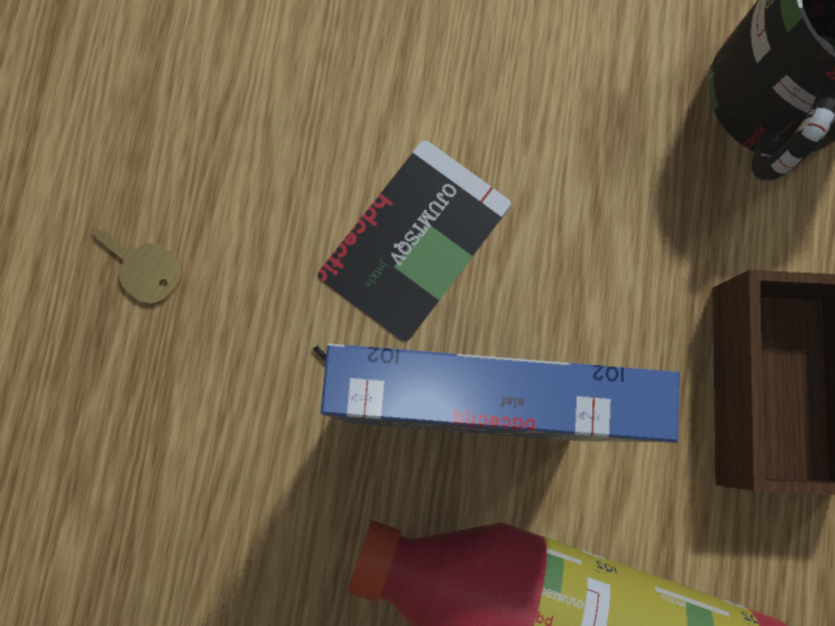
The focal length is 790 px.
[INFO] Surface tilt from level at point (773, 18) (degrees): 90
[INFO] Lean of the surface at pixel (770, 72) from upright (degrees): 0
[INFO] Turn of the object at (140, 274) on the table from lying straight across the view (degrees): 38
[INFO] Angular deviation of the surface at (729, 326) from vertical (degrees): 0
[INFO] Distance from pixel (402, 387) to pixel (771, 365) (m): 0.223
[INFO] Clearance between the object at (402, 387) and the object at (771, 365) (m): 0.067
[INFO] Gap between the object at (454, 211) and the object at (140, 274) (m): 0.063
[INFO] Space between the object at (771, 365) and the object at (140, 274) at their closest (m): 0.252
